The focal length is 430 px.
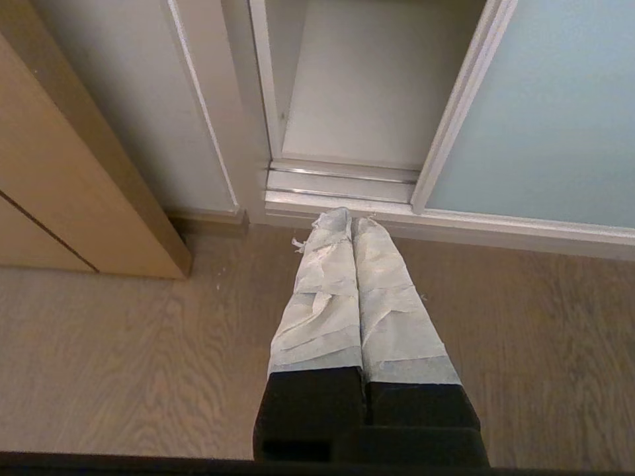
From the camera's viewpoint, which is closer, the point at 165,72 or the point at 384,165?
the point at 165,72

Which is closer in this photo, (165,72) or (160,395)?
(165,72)

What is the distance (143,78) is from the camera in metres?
0.48

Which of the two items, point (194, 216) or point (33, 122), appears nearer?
point (33, 122)

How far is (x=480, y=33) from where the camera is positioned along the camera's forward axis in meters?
0.43

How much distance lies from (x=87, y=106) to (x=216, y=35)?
145 millimetres

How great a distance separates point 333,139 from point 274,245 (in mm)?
230

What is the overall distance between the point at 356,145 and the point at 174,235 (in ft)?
1.22

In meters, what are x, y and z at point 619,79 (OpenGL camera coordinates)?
(0.326, 0.171, -0.469)

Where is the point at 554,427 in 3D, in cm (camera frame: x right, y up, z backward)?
(37.3, -29.9, -67.4)

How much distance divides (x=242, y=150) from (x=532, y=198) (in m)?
0.47

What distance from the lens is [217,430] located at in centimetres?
66.1

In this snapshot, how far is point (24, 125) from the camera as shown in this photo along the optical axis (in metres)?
0.39

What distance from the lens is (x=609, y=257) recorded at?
31.52 inches

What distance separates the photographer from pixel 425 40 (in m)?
0.94

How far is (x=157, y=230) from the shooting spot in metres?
0.60

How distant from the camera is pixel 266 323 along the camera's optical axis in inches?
29.00

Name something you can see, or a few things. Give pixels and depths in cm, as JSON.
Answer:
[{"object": "ribbed silvery floor track", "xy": [339, 182], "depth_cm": 78.5}, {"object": "wood-grain floor", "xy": [49, 344], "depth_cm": 71.5}]
